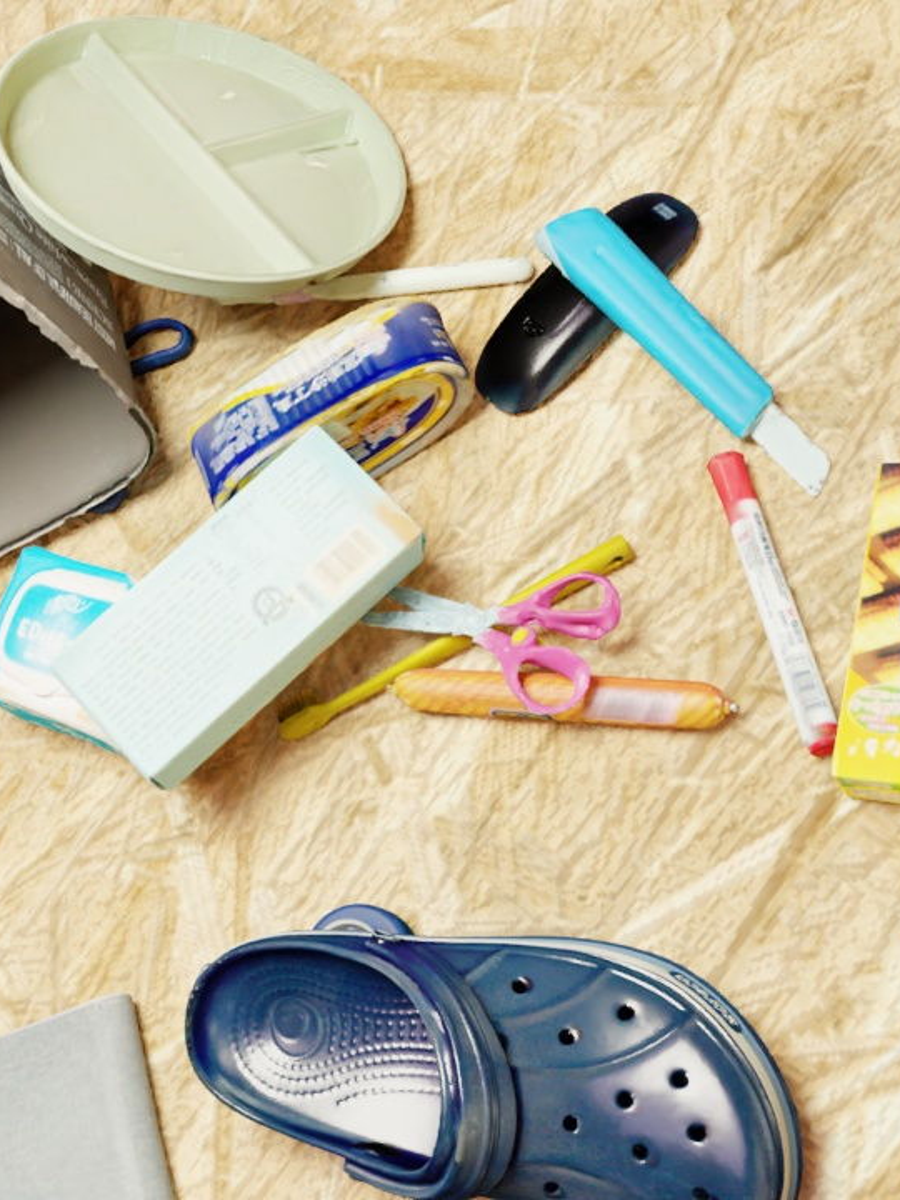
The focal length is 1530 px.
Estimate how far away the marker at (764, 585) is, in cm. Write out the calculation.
Edges: (720, 453), (829, 756)
Physical span across the view ≈ 13.9 cm
Apparent span = sqrt((829 - 720)^2 + (756 - 453)^2) = 322 px
Distance = focal length * physical span / apparent span = 1530 * 13.9 / 322 = 66.0 cm
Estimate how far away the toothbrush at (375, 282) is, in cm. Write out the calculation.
Edges: (218, 302), (533, 267)
Physical span across the view ≈ 17.3 cm
Apparent span = sqrt((533 - 218)^2 + (302 - 267)^2) = 317 px
Distance = focal length * physical span / apparent span = 1530 * 17.3 / 317 = 83.5 cm
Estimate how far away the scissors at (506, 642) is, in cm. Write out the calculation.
Edges: (392, 589), (587, 694)
Physical span across the view ≈ 10.2 cm
Apparent span = sqrt((587 - 392)^2 + (694 - 589)^2) = 221 px
Distance = focal length * physical span / apparent span = 1530 * 10.2 / 221 = 70.6 cm
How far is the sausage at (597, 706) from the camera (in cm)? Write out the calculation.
Edges: (393, 686), (737, 708)
Physical span across the view ≈ 15.6 cm
Apparent span = sqrt((737 - 393)^2 + (708 - 686)^2) = 345 px
Distance = focal length * physical span / apparent span = 1530 * 15.6 / 345 = 69.2 cm
